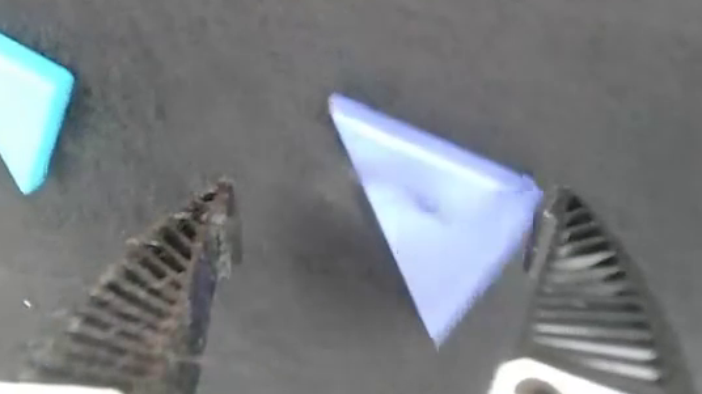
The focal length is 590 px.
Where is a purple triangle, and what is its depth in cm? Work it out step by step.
Position in the image: (440, 214)
Edge pixels: (379, 223), (505, 167)
Size in the image = √((505 - 379)² + (223 - 167)²) = 138 px
Physical size ≈ 3.2 cm
Distance = focal length × physical size / size in the image = 590 × 3.2 / 138 = 13.7 cm
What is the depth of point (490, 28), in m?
0.12
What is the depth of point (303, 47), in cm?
12.8
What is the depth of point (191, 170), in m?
0.15
